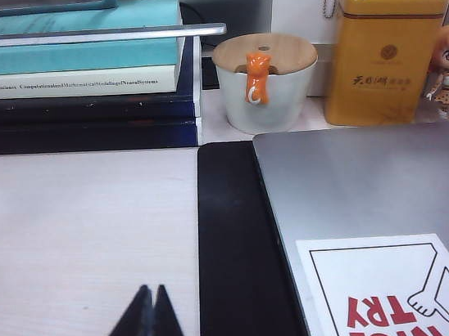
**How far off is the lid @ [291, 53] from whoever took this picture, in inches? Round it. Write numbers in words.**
Fifteen inches.

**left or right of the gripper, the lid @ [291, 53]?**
Right.

